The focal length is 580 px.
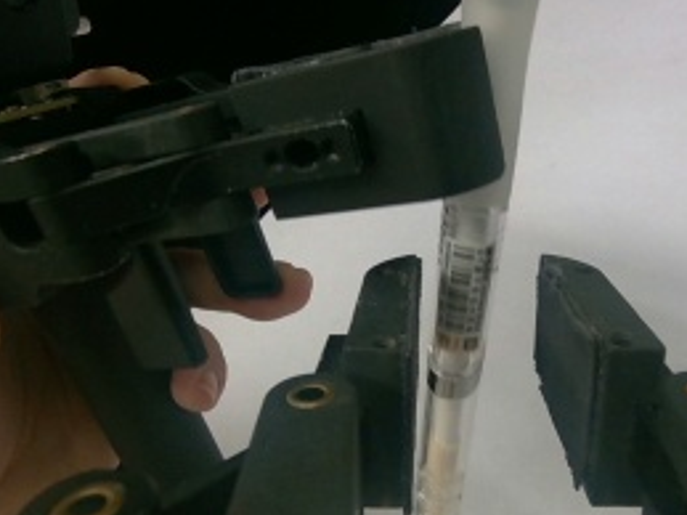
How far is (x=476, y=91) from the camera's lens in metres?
0.064

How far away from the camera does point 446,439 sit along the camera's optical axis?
117 mm

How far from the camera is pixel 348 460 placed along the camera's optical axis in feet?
0.239

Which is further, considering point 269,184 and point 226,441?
point 226,441

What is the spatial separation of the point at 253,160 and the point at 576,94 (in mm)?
285

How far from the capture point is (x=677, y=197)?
8.44 inches

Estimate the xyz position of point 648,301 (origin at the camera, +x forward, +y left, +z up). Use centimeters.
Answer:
(19.5, -11.0, -1.6)

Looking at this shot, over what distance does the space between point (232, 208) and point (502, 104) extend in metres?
0.037

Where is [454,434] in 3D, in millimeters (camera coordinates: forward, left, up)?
(116, -23, -36)

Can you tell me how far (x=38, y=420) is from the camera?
150 millimetres

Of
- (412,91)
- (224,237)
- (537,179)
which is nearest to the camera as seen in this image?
(412,91)

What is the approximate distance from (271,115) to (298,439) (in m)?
0.042

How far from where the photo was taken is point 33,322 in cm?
14.0

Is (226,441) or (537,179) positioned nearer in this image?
(537,179)

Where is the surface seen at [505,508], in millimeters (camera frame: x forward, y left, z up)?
(184, -54, -84)

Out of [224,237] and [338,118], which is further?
[224,237]

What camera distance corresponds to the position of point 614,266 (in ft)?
0.707

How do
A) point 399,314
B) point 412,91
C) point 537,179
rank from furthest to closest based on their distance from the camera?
1. point 537,179
2. point 399,314
3. point 412,91

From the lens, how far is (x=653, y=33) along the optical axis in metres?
0.293

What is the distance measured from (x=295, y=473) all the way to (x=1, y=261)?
0.170 ft

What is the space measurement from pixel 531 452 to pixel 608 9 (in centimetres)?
28.7

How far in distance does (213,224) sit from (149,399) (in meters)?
0.079

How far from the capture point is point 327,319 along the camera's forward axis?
330 mm
